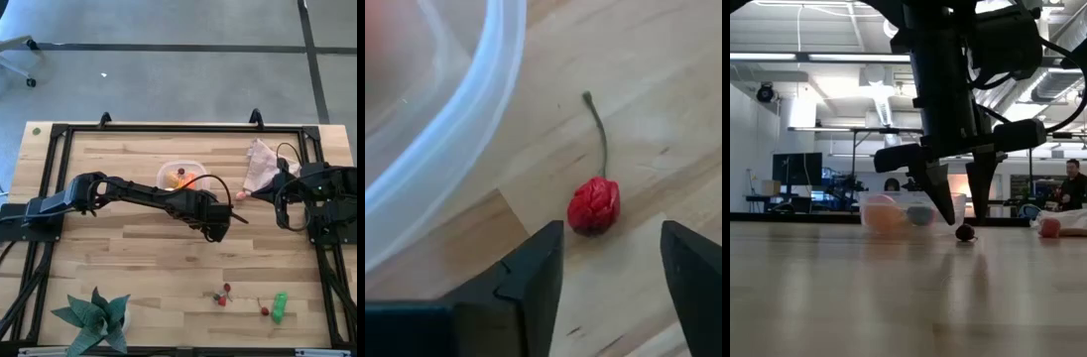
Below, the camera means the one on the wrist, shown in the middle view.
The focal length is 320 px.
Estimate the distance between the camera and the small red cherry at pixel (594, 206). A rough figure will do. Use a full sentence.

The small red cherry at pixel (594, 206) sits about 12 cm away.

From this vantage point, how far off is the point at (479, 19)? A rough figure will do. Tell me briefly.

13 cm or so.

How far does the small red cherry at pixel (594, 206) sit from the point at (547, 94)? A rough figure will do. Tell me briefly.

5 cm or so.

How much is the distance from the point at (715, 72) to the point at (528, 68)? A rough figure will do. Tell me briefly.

Roughly 8 cm in a straight line.

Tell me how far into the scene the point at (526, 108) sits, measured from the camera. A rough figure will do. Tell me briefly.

It's 13 cm away.

